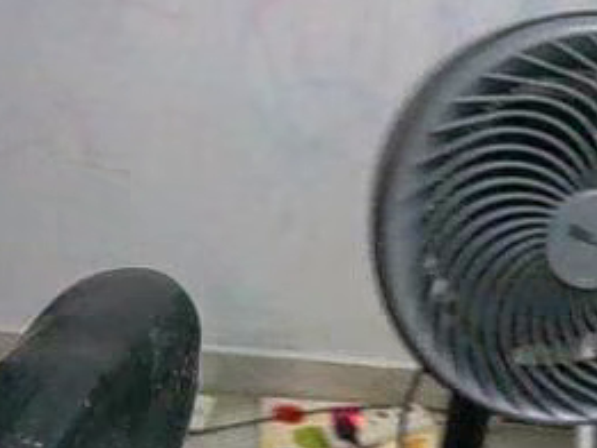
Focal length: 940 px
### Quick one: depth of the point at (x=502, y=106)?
51.6 centimetres.

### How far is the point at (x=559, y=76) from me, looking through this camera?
51.6 centimetres.

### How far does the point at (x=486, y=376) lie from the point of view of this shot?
56.0 centimetres.

